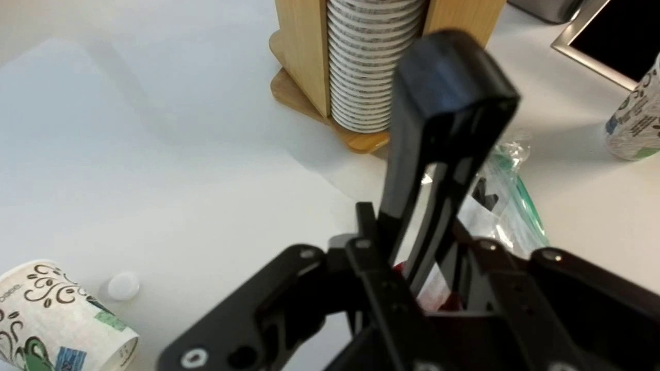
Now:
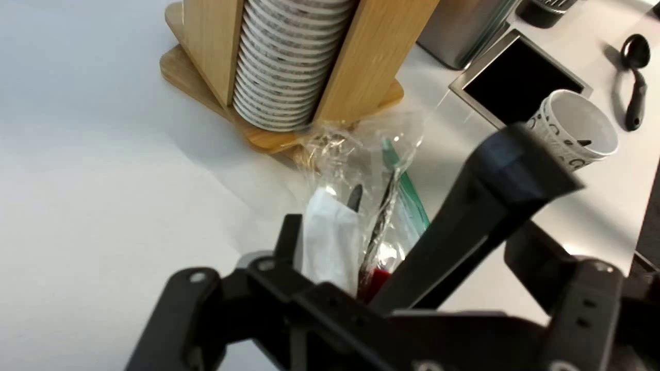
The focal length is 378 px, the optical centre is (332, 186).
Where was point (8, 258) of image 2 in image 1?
[192, 258]
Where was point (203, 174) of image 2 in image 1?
[315, 178]
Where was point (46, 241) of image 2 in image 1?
[213, 243]
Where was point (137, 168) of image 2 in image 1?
[265, 180]
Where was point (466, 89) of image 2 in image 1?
[573, 44]
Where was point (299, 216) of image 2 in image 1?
moved
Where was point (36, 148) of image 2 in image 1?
[196, 174]
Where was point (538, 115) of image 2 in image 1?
[653, 71]
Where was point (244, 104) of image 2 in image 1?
[339, 111]
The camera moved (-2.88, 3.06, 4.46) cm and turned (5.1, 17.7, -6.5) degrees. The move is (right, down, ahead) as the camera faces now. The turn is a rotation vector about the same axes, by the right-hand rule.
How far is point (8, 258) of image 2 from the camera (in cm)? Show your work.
Same point in image 1: (192, 258)
Lens distortion: small
Without the rotation = (192, 258) rotated by (-5.1, -17.7, 6.5) degrees = (19, 284)
Parallax in y = 284 - 258 = 26 px
Pixels from centre = 284 - 186 = 98 px
Depth = (focal length * move down - pixels from centre * move ahead) / parallax = (378 * 3.06 - 98 * 4.46) / 26 = (1156.68 - 437.08) / 26 = 719.6 / 26 = 27.7 cm
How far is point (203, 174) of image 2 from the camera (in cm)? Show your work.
Same point in image 1: (315, 178)
Lens distortion: small
Without the rotation = (315, 178) rotated by (-5.1, -17.7, 6.5) degrees = (192, 203)
Parallax in y = 203 - 174 = 29 px
Pixels from centre = 203 - 186 = 17 px
Depth = (focal length * move down - pixels from centre * move ahead) / parallax = (378 * 3.06 - 17 * 4.46) / 29 = (1156.68 - 75.82) / 29 = 1080.86 / 29 = 37.3 cm
